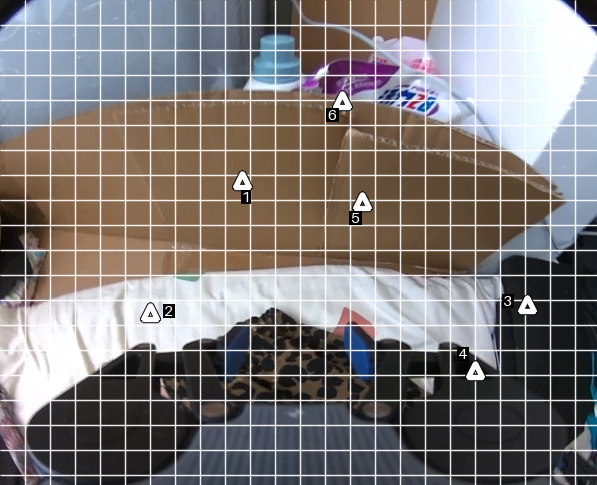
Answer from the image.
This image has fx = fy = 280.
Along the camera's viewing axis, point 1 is 25.4 centimeters out.
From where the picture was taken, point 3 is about 28.1 centimeters away.
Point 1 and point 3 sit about 40.3 centimeters from each other.
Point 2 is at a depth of 30.7 centimeters.
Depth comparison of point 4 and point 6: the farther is point 6.
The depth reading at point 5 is 24.6 centimeters.
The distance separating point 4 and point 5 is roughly 19.7 centimeters.
